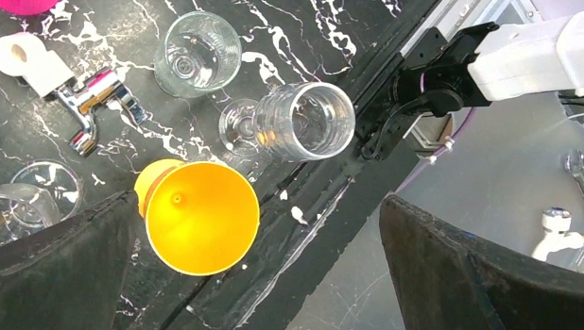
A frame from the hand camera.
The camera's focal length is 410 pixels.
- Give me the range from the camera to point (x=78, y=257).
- 4 inches.
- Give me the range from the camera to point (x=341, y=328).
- 21 inches.
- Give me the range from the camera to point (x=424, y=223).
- 4 inches.
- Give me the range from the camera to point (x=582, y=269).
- 30 inches.
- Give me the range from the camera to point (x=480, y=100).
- 17 inches.
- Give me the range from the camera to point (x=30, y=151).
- 15 inches.
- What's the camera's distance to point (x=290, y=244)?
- I'd estimate 20 inches.
